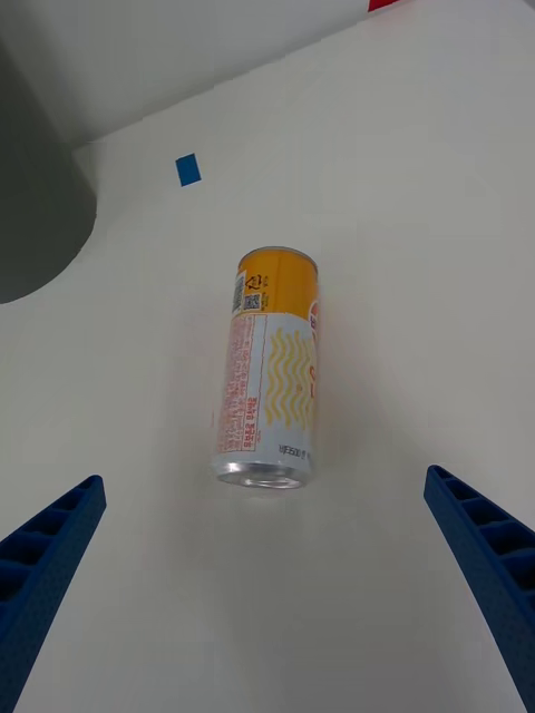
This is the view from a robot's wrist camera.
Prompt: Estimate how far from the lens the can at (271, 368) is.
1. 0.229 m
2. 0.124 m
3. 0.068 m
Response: 1

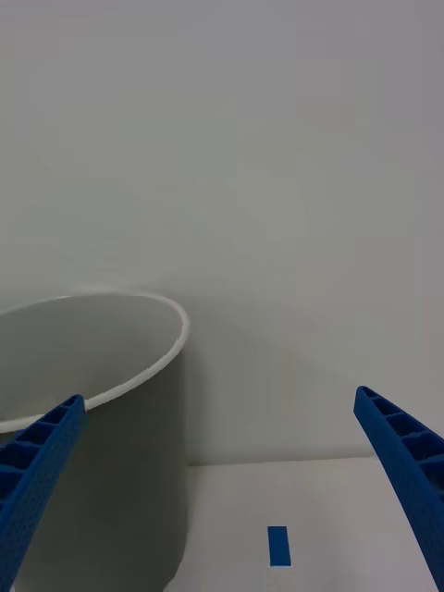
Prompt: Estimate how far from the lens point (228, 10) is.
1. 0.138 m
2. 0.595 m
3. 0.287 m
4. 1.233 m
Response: 3

